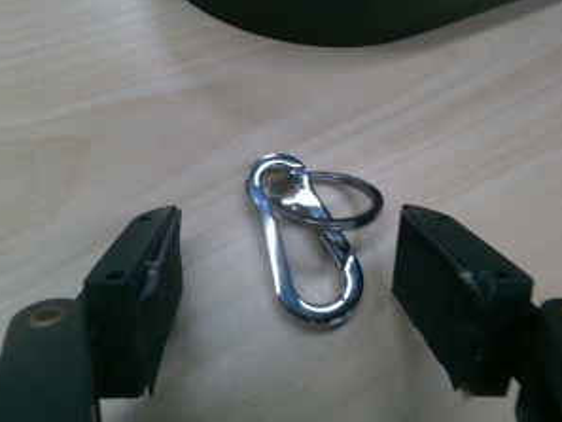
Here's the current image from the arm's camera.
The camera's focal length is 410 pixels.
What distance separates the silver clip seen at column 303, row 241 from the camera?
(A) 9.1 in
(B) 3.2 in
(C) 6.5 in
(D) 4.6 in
D
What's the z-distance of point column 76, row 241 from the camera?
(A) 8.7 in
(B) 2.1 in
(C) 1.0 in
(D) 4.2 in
D
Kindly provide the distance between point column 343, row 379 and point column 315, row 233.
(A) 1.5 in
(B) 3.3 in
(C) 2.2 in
A
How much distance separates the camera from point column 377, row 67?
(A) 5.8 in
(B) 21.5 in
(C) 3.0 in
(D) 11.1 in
A
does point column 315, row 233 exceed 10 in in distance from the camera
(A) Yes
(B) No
B
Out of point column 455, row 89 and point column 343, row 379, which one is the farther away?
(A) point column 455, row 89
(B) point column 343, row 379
A
